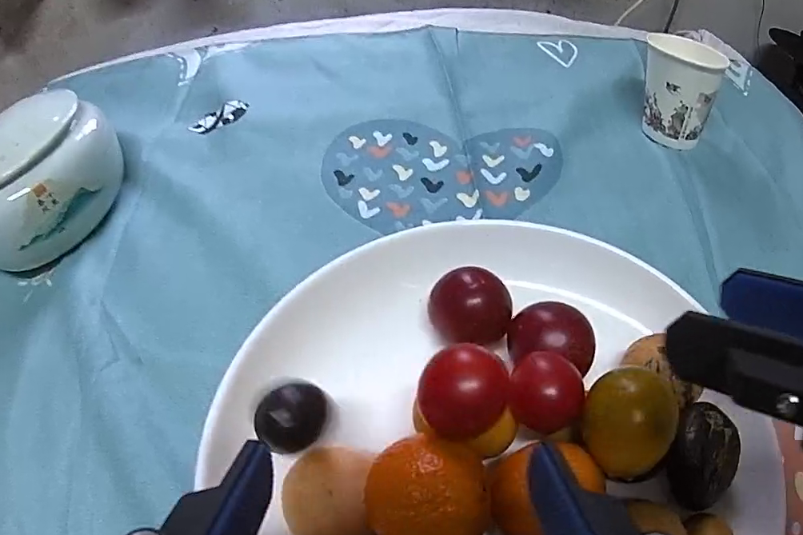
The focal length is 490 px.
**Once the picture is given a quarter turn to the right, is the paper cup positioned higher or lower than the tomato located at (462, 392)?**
lower

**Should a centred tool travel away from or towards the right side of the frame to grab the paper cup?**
towards

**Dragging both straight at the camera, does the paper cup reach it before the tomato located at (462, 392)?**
no

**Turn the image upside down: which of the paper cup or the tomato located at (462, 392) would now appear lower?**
the paper cup

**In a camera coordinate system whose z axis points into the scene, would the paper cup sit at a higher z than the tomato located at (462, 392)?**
yes

